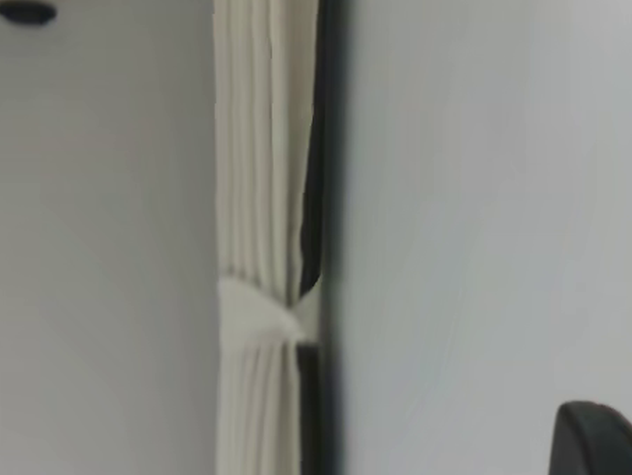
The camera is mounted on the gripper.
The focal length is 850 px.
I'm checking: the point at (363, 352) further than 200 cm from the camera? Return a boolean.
False
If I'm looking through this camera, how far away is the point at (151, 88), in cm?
132.2 cm
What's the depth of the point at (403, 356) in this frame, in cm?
92.9 cm
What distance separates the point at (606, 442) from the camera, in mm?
111 mm
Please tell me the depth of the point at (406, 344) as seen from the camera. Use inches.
36.2 in
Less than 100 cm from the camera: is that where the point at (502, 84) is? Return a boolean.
True
